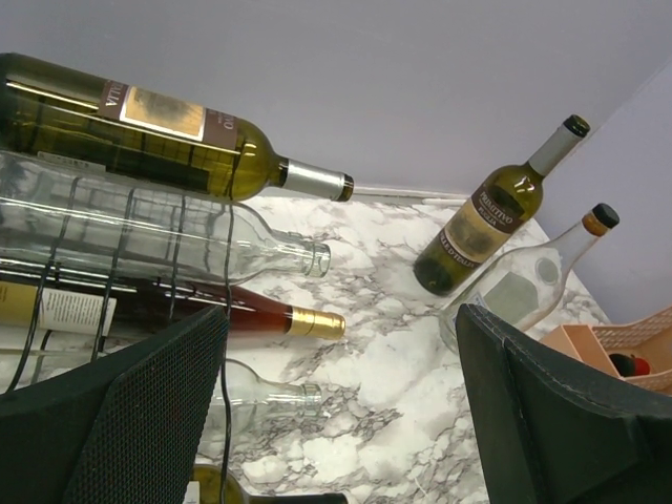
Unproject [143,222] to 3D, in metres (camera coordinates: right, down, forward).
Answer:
(-0.149, -0.023, 0.362)

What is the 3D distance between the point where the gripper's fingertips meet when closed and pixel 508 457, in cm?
6.7

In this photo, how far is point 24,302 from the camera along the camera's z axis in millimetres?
344

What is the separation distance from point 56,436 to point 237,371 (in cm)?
32.2

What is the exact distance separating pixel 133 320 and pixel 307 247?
155 millimetres

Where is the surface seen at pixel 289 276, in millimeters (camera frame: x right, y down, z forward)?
(-56, 30, 558)

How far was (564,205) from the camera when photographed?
37.07 inches

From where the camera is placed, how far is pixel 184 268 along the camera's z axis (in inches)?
14.28

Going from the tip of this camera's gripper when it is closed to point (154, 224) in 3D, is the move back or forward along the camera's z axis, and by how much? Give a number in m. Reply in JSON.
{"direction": "forward", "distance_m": 0.215}

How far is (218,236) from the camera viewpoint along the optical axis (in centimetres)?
37.3

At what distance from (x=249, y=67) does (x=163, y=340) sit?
1.506 feet

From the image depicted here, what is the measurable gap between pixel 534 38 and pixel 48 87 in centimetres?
58.3

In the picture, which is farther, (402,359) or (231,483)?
(402,359)

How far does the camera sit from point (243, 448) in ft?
1.33

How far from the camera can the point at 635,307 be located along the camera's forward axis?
82.4 centimetres

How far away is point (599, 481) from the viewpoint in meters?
0.06

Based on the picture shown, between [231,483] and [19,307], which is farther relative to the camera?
[19,307]

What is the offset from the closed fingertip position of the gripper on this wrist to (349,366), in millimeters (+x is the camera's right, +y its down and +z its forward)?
(14, 108, 358)

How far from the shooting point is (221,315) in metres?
0.14

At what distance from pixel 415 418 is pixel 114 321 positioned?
322mm

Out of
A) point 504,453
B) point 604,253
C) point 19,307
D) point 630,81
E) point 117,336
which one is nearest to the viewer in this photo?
point 504,453

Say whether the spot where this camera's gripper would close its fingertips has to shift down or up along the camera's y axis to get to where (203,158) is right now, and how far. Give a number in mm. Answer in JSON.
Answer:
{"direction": "up", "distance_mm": 97}

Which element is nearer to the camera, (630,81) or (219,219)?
(219,219)

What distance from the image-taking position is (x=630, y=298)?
0.83 metres

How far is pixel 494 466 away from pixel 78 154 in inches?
14.27

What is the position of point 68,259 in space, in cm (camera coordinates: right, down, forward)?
(-19.7, 0.6, 34.6)

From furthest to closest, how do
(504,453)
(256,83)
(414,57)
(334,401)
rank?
(414,57) > (256,83) > (334,401) > (504,453)
